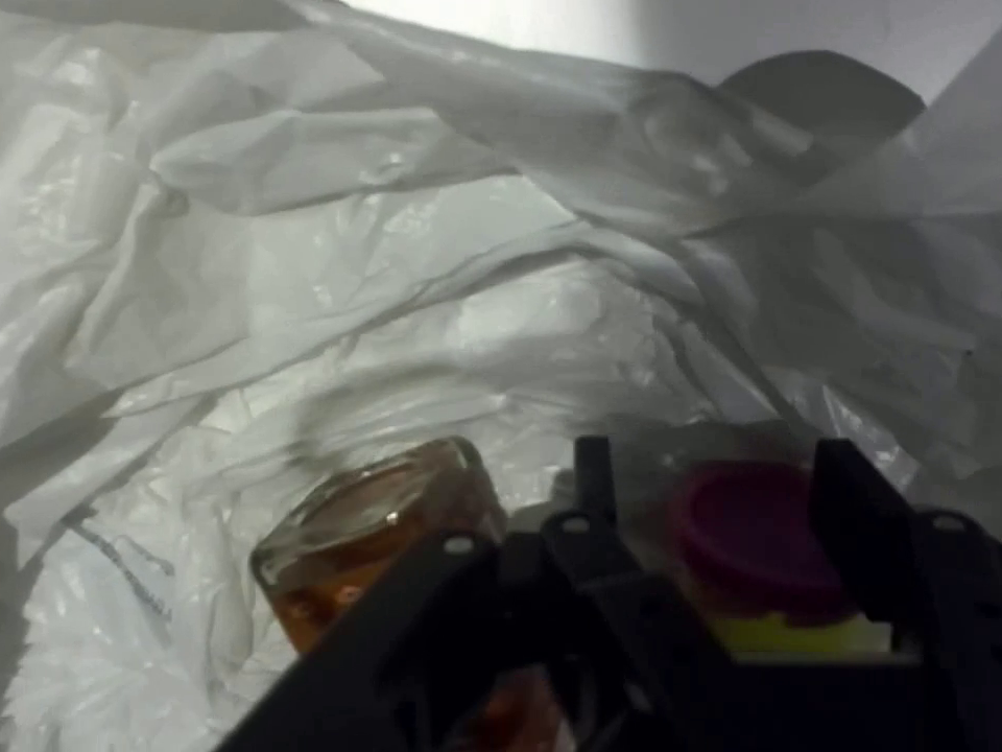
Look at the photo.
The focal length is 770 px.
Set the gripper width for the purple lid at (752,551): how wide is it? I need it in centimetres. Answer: approx. 2.7 cm
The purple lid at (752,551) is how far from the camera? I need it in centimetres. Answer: approx. 16.1 cm
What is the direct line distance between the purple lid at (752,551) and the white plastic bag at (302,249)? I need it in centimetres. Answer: approx. 12.1 cm
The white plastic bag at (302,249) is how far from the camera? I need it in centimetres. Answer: approx. 17.7 cm
